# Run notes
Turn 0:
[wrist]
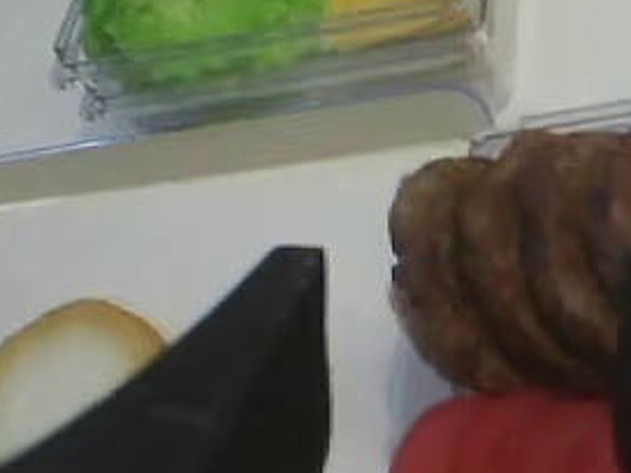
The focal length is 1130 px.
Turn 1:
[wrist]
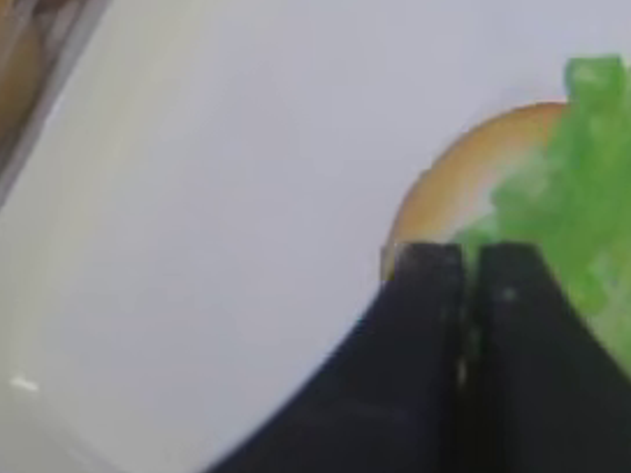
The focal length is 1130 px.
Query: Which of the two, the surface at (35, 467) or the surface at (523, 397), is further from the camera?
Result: The surface at (35, 467)
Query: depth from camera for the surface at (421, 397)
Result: About 9 centimetres
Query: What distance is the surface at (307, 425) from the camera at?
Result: About 8 centimetres
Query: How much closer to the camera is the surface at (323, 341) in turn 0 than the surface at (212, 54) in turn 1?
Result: 28 centimetres
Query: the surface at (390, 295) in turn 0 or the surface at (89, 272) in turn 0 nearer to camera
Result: The surface at (390, 295) in turn 0
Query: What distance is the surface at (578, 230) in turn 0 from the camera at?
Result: About 36 centimetres
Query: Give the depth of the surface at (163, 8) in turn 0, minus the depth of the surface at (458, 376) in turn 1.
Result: 43 centimetres
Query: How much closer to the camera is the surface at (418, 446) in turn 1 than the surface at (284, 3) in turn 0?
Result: 45 centimetres
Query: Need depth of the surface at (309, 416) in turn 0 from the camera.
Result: About 11 centimetres
